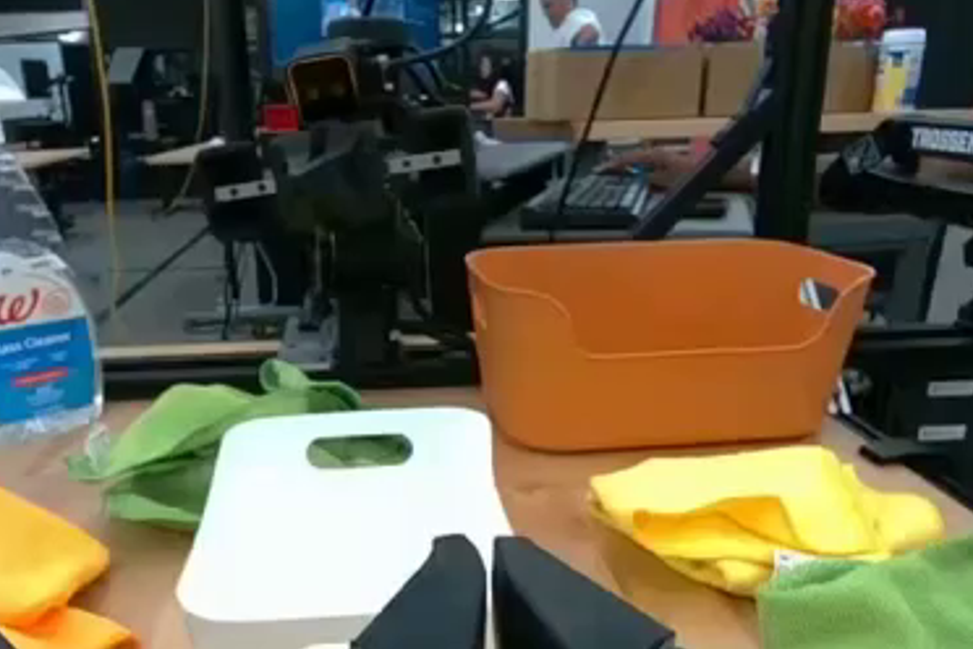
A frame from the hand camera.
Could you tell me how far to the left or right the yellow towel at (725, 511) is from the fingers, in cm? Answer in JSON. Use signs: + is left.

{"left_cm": -15.5}

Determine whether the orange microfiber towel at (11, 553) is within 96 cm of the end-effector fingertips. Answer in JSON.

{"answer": true}

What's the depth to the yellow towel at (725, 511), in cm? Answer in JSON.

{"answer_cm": 44.5}

